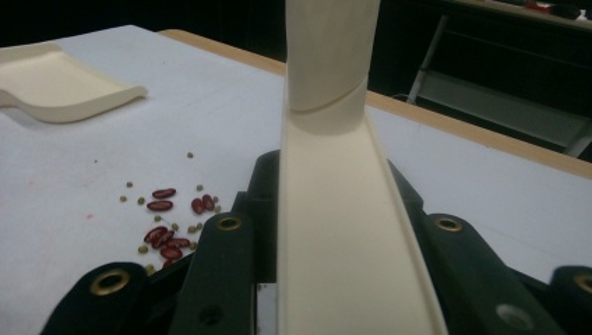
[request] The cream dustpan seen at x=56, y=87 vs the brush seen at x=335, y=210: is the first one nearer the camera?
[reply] no
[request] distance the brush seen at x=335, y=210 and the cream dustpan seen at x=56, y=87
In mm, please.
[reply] Close to 386 mm.
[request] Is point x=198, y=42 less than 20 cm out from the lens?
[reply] no
